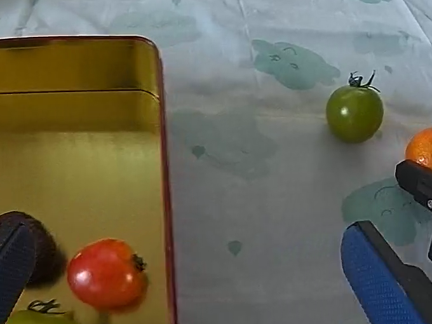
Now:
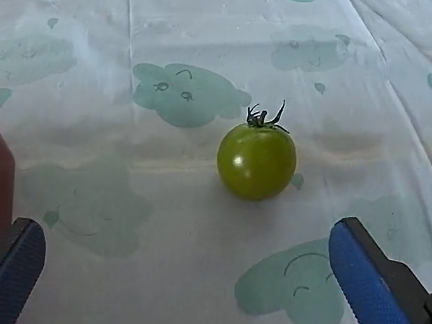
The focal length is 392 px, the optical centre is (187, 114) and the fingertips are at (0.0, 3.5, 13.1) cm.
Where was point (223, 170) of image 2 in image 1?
[331, 119]
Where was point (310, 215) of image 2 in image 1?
[389, 159]
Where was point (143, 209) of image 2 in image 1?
[271, 146]
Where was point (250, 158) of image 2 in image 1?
[353, 109]
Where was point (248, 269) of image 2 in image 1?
[349, 194]
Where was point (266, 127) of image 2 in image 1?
[363, 87]
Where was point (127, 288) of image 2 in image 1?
[263, 205]
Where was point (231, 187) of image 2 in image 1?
[336, 131]
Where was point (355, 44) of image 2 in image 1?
[412, 38]
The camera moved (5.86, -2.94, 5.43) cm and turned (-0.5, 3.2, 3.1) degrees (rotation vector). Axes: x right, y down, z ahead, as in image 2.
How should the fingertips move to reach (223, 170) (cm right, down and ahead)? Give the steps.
Same point in image 1: (331, 119)
Lens distortion: too large to triangulate
Estimated depth ≈ 17.3 cm
Right of the camera = (x - centre x) * depth / focal length = (223 - 187) * 17.3 / 392 = 1.6 cm
Down from the camera = (y - centre y) * depth / focal length = (170 - 114) * 17.3 / 392 = 2.5 cm
From the fingertips = (right, down, depth) - fingertips = (1.6, 2.5, 17.3) - (0.0, 3.5, 13.1) = (1.6, -1.0, 4.2) cm
If I closed now, would that point be between the fingertips? no
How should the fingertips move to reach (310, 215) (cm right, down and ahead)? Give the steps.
Same point in image 1: (389, 159)
Lens distortion: large, but it mostly cancels out here
With the camera's turn undone = (389, 159) rotated by (0.5, -3.2, -3.1) degrees = (364, 144)
Shift in y = 144 - 215 = -71 px
Pixels from centre = 144 - 114 = 30 px
Depth = (focal length * move down - pixels from centre * move ahead) / shift = (392 * (-2.94) - 30 * 5.43) / (-71) = (-1152.48 - 162.9) / (-71) = -1315.38 / (-71) = 18.5 cm
Right of the camera ≈ 6.2 cm
Down from the camera ≈ 5.0 cm
From the fingertips = (right, down, depth) - fingertips = (6.2, 5.0, 18.5) - (0.0, 3.5, 13.1) = (6.2, 1.5, 5.4) cm
If I closed now, would that point be between the fingertips? no
